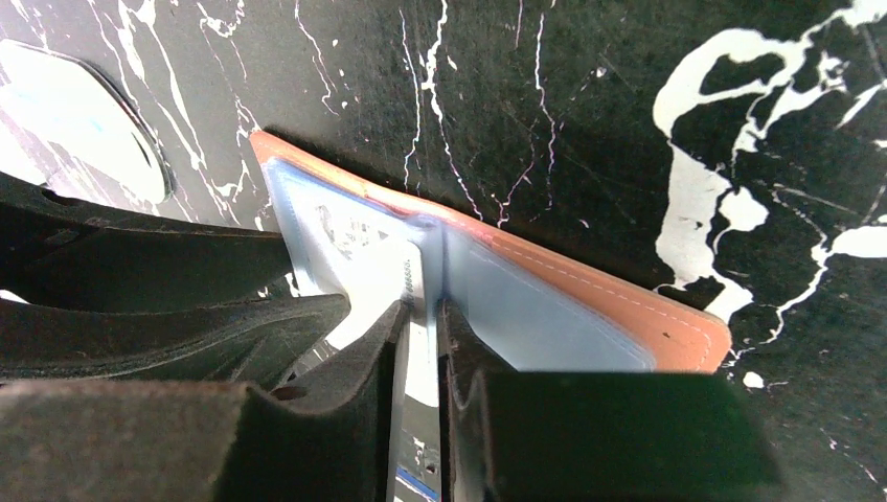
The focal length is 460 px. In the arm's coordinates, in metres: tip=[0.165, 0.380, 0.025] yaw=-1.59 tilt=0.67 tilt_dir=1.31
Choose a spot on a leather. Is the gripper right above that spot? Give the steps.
Leather: at (682, 334)
Where the gripper would land: (420, 309)
Error right in the image ≈ 0.070 m
Error up in the image ≈ 0.031 m (as if seen from straight overhead; perspective puts the point's pixel below the landing spot)
Image right, in the arm's axes = (cos(yaw), sin(yaw)) = (cos(-1.59), sin(-1.59)) = (-0.019, -1.000)
Image up, in the arm's axes = (-sin(yaw), cos(yaw)) = (1.000, -0.019)
Move = error right × image right + error up × image up = 0.070 × (-0.019, -1.000) + 0.031 × (1.000, -0.019) = (0.030, -0.071) m
New position = tip + move = (0.165, 0.380) + (0.030, -0.071) = (0.195, 0.309) m
Length of the move = √(0.030² + (-0.071)²) = 0.077 m
Lined up (within 0.02 m)? 0.077 ≥ 0.02, so no
